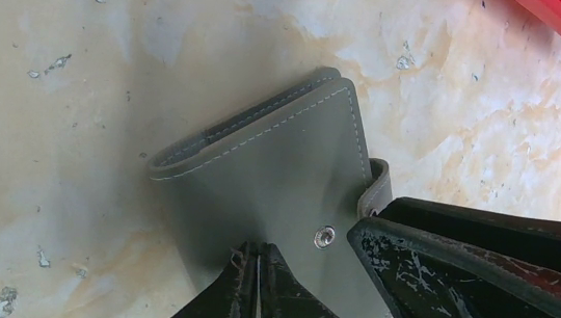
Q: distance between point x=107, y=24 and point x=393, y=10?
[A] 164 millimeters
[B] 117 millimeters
[B]
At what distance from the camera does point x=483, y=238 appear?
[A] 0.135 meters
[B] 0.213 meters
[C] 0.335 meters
[A]
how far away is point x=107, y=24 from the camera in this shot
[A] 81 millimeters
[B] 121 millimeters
[B]
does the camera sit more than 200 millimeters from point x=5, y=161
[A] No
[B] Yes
[A]
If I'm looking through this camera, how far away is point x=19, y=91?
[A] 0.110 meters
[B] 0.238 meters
[A]
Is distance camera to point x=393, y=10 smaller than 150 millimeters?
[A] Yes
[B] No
[B]
